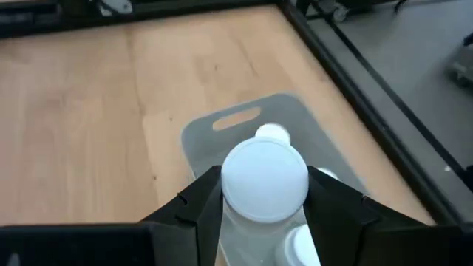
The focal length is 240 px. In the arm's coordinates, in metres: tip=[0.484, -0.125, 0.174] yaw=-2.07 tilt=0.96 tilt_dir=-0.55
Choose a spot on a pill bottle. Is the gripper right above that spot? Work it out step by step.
Pill bottle: pixel (264, 181)
Spot straight below the gripper: (260, 174)
Error right in the picture ≈ -0.001 m
Error up in the picture ≈ -0.010 m
Picture right, in the arm's axes = (cos(yaw), sin(yaw)) = (cos(-2.07), sin(-2.07)) = (-0.479, -0.878)
Picture up, in the arm's axes = (-sin(yaw), cos(yaw)) = (0.878, -0.479)
Move = error right × picture right + error up × picture up = -0.001 × (-0.479, -0.878) + (-0.010) × (0.878, -0.479) = (-0.008, 0.006) m
Goal = tip + move = (0.484, -0.125) + (-0.008, 0.006) = (0.476, -0.119) m
Length of the move = √((-0.008)² + 0.006²) = 0.010 m
Lined up (within 0.02 m)? 0.010 < 0.02, so yes
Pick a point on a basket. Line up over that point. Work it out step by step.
Basket: pixel (221, 133)
Spot straight below the gripper: (260, 174)
Error right in the picture ≈ -0.021 m
Error up in the picture ≈ 0.103 m
Picture right, in the arm's axes = (cos(yaw), sin(yaw)) = (cos(-2.07), sin(-2.07)) = (-0.479, -0.878)
Picture up, in the arm's axes = (-sin(yaw), cos(yaw)) = (0.878, -0.479)
Move = error right × picture right + error up × picture up = -0.021 × (-0.479, -0.878) + 0.103 × (0.878, -0.479) = (0.100, -0.031) m
Goal = tip + move = (0.484, -0.125) + (0.100, -0.031) = (0.584, -0.156) m
Length of the move = √(0.100² + (-0.031)²) = 0.105 m
Lined up before the move (within 0.02 m)? 0.105 ≥ 0.02, so no
